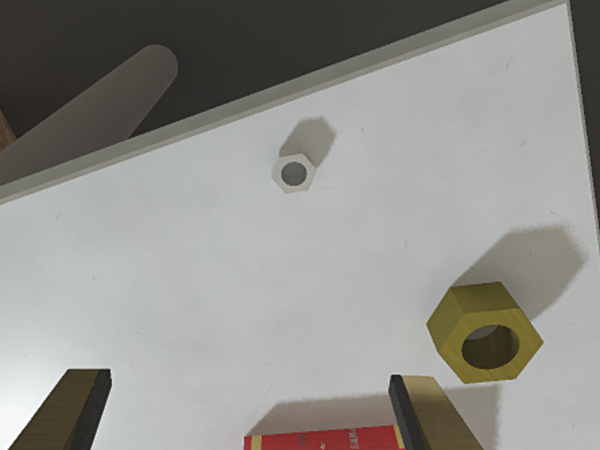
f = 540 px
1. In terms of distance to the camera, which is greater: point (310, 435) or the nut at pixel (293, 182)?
point (310, 435)
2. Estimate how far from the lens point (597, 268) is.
9.9 inches
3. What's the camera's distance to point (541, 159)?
8.9 inches
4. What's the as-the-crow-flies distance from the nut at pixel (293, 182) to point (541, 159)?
3.9 inches
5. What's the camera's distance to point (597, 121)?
47.3 inches
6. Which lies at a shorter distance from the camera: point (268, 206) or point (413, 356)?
point (268, 206)
